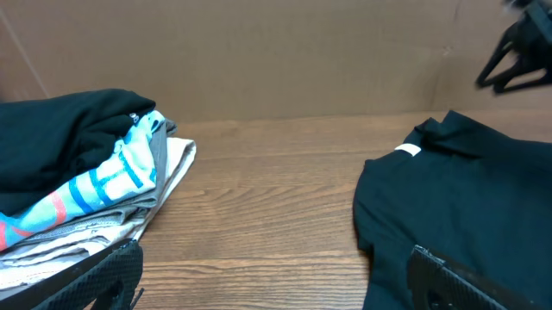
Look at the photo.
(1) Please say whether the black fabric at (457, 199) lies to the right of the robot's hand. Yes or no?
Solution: Yes
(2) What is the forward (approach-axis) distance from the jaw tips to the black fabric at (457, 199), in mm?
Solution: Something like 229 mm.
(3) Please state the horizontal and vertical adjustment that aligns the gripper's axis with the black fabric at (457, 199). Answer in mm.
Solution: Go 234 mm right and 137 mm down.
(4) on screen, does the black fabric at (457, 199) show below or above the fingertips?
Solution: The black fabric at (457, 199) appears above the fingertips in the image.
